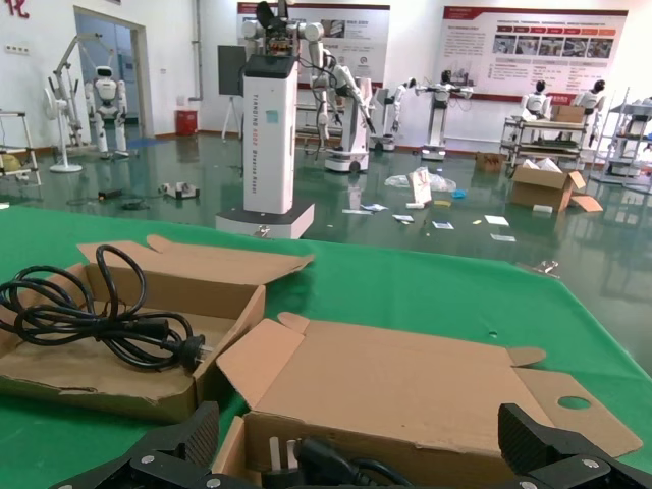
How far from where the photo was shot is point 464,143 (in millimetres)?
6377

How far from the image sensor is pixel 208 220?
3498mm

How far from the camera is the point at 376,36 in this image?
615.7cm

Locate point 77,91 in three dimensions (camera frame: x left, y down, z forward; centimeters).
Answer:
(362.0, -225.5, 571.0)

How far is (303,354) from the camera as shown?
40.2 centimetres

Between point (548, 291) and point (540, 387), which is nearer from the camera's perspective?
point (540, 387)

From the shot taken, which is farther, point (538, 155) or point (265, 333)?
point (538, 155)

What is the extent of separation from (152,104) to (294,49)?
5.098 m

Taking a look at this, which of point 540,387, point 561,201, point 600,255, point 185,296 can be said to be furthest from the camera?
point 561,201

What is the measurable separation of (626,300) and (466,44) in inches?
196.24

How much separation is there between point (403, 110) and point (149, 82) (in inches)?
164.26

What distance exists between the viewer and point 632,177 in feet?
17.430

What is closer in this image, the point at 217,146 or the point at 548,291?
the point at 548,291

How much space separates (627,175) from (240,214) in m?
5.395

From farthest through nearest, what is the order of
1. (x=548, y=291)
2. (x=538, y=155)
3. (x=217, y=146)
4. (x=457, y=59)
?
(x=217, y=146), (x=457, y=59), (x=538, y=155), (x=548, y=291)

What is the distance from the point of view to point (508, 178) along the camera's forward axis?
5.518 metres

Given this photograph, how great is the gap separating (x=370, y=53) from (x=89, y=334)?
6686 millimetres

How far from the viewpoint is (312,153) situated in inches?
244.02

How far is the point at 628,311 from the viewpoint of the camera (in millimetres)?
2217

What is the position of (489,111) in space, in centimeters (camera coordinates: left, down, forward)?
(-251.1, -210.9, 617.8)

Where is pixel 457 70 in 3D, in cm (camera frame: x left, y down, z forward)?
(-199.6, -271.2, 610.3)

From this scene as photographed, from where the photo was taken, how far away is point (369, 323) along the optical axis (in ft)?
1.716

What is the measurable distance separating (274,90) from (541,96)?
4.701 meters
